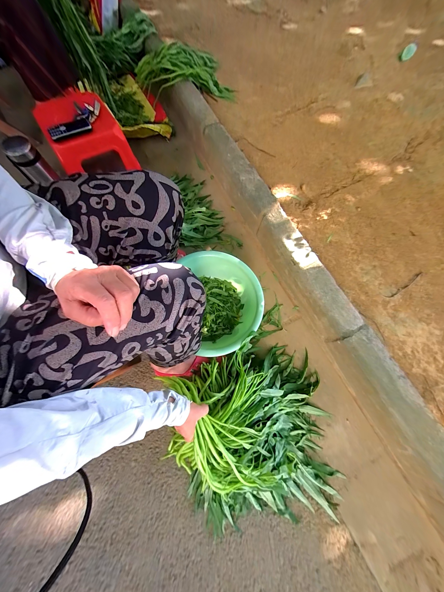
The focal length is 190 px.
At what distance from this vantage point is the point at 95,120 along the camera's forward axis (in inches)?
25.23

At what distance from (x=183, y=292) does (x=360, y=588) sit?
0.929 m

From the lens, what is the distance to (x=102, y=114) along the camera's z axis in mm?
646

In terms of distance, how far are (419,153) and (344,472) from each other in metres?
1.415

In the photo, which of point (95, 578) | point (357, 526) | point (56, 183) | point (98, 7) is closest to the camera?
point (56, 183)

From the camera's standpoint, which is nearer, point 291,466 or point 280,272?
point 291,466

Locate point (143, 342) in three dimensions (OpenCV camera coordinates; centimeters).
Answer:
(-11.5, 6.7, 28.2)

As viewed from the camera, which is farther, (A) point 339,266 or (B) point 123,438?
(A) point 339,266

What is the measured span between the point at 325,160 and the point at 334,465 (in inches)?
47.37

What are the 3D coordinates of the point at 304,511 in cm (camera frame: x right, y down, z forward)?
(24.1, 62.6, 56.1)

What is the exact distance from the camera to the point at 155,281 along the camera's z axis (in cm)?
28.8

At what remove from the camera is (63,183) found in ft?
1.029

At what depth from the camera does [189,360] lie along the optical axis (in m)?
0.613

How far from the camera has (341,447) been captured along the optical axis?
61.7 centimetres

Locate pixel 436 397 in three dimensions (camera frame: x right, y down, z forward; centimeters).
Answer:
(68.3, 32.2, 61.6)

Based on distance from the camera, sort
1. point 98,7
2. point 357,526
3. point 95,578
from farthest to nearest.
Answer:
1. point 98,7
2. point 357,526
3. point 95,578

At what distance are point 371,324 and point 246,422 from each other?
0.528 m

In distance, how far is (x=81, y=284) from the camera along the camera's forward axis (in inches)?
8.61

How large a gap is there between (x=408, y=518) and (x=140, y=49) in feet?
7.154

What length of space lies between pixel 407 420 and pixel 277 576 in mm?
544

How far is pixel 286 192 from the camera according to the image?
0.840 m

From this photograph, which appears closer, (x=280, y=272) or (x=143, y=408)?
(x=143, y=408)

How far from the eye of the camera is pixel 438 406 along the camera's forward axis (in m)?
0.607
